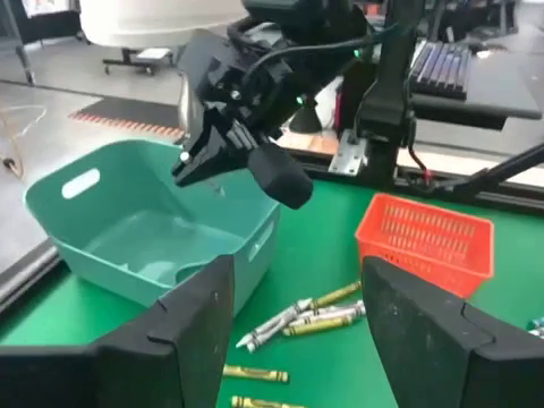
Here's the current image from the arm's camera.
- the spot at pixel <90, 154>/the spot at pixel <66, 90> farther from lens: spot at pixel <66, 90>
- range to the spot at pixel <333, 354> (cm): 37.6
- the spot at pixel <472, 167> observed depth (cm): 68.2
- camera depth of the spot at pixel <411, 323> (cm): 7.6
- measured depth of the spot at pixel <345, 385> (cm): 34.8
- 3D distance between the spot at pixel <333, 354> and the spot at pixel <345, 385> (cm): 3.5
